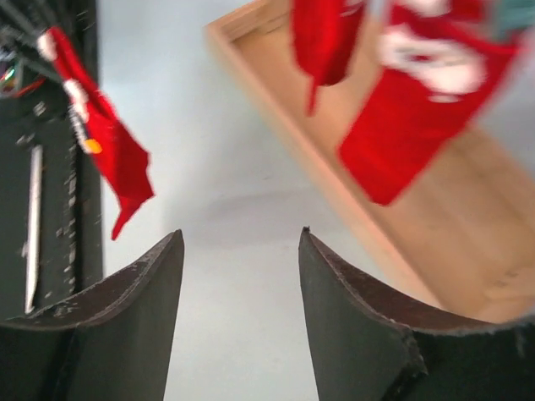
Suppose the red sock at x=429, y=96 were placed in the teal clothespin at x=519, y=11's spot. Would it appear larger in the camera image than it does now?
Answer: Yes.
To slide the teal clothespin at x=519, y=11 to the nearest side edge of the photo, which way should it move, left or right?
Answer: Right.
